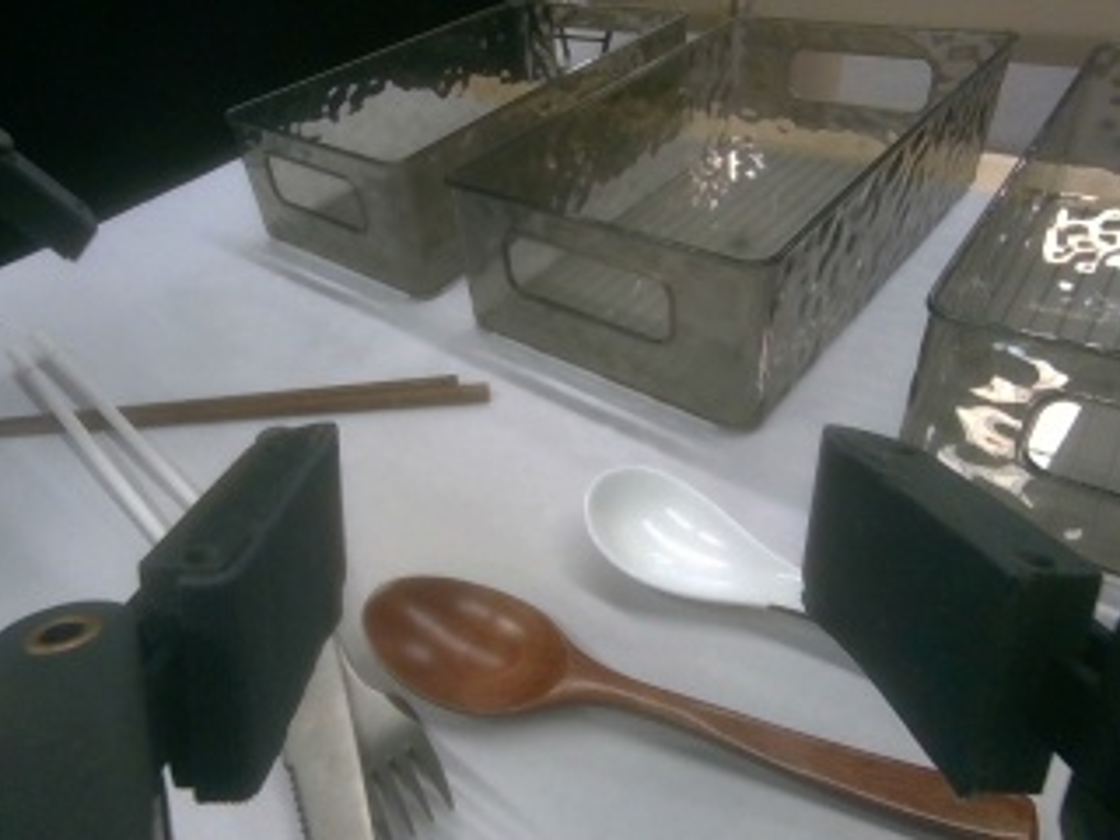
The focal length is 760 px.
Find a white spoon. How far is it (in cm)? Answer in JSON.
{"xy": [663, 533], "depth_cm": 25.1}
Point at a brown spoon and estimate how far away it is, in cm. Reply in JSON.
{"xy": [467, 645], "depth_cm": 22.2}
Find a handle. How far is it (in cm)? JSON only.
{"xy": [908, 789], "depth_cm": 18.7}
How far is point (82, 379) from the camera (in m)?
0.39
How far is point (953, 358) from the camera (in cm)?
21.9
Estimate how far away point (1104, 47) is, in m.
0.35
